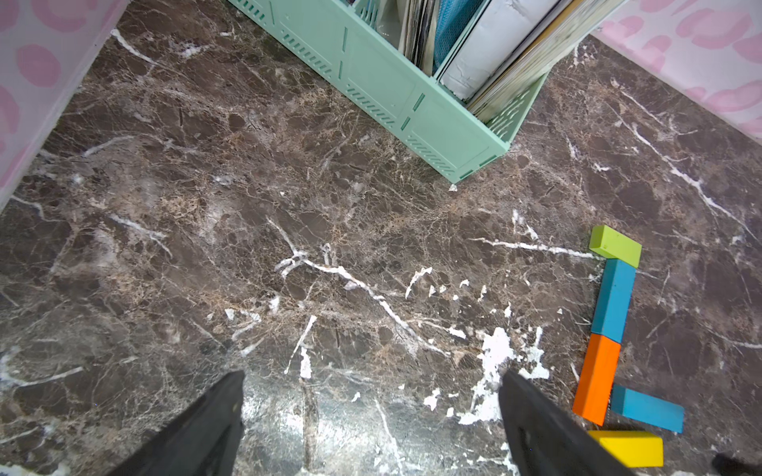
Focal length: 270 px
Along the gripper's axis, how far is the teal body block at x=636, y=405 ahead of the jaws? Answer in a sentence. The along-axis distance from the fingertips to the teal body block at x=636, y=405 works out to 13.0 cm.
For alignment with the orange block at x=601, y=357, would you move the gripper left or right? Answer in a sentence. With the gripper as reference, the orange block at x=601, y=357 sits to the right.
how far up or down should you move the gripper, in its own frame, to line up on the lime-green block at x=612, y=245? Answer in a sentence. The gripper's vertical error to the lime-green block at x=612, y=245, expressed in its own frame, is 6.7 cm down.
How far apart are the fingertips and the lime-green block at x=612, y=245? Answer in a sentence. The lime-green block at x=612, y=245 is located 37.6 cm from the end effector's fingertips.
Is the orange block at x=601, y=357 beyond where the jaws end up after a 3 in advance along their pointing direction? yes
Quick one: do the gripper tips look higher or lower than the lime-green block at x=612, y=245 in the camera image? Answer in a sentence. In the camera image, the gripper tips appear lower than the lime-green block at x=612, y=245.
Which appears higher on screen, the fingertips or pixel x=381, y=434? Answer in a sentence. The fingertips are higher in the picture.
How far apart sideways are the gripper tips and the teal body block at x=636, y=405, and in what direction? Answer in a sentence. The lateral offset of the teal body block at x=636, y=405 from the gripper fingertips is 30.5 cm right.
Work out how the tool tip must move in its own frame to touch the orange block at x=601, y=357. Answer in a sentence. The fingertips will meet the orange block at x=601, y=357 after a gripper-frame move of 26.5 cm right, 16.6 cm down and 15.3 cm forward.
